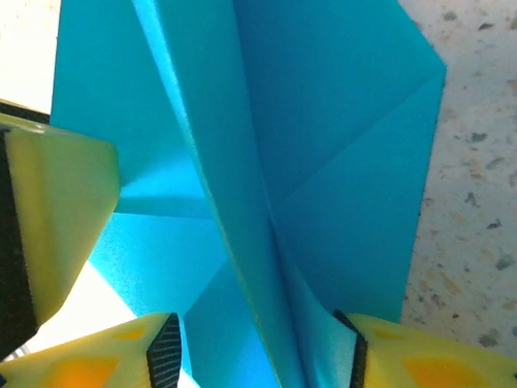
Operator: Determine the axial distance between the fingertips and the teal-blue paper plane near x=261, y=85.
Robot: 0.027 m
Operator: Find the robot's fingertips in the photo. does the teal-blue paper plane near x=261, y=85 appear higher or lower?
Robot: higher
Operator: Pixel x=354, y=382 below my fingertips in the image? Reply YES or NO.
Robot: YES
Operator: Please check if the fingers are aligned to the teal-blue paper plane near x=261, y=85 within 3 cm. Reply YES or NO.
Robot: NO
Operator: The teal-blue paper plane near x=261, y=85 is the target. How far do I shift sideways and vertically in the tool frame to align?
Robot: 0.001 m right, 0.051 m up
